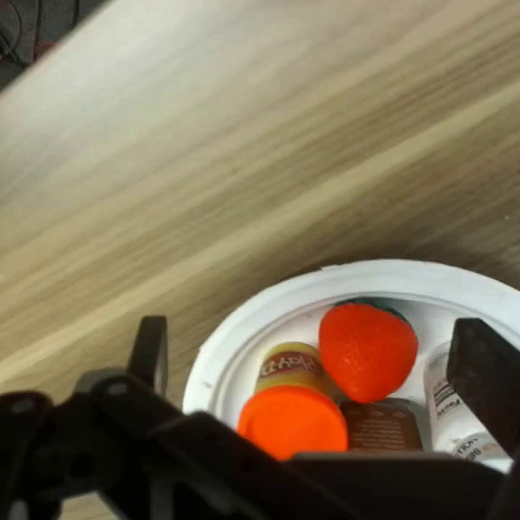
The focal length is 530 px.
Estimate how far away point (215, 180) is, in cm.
26.2
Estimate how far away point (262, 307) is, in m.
0.263
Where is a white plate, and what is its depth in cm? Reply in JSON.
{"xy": [437, 293], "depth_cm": 24.2}
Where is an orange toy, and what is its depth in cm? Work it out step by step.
Position in the image: (367, 336)
Endpoints: (319, 336), (410, 370)
Apparent size = √((410 - 319)² + (370 - 336)²) = 97 px
True size ≈ 4.4 cm
Depth = focal length × true size / apparent size = 530 × 4.4 / 97 = 24.0 cm
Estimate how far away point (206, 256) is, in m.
0.279
